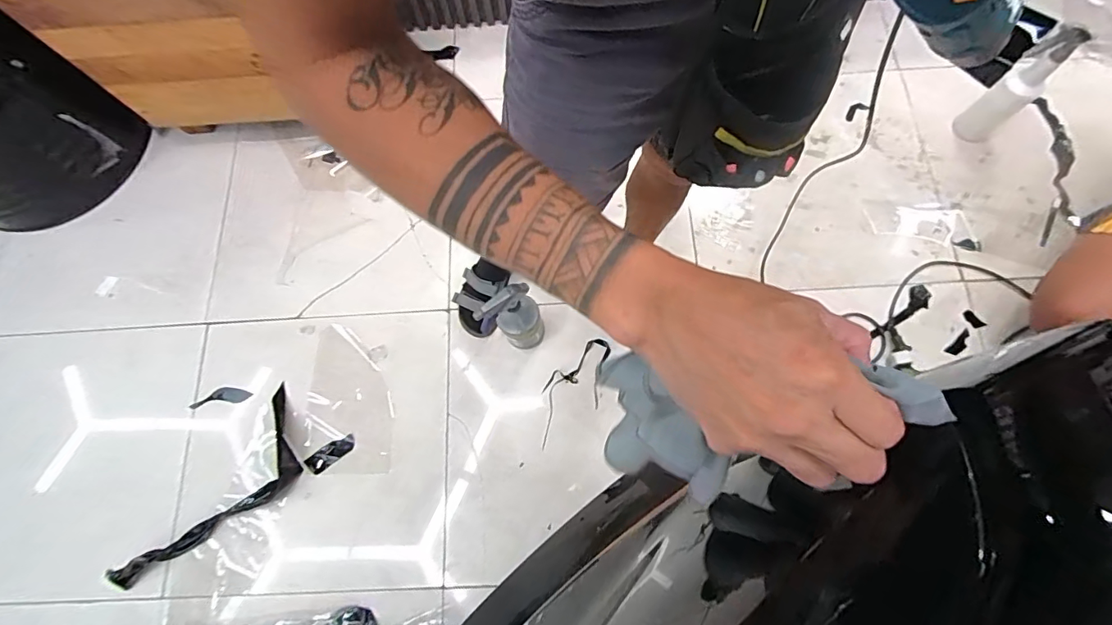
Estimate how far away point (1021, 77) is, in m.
1.07
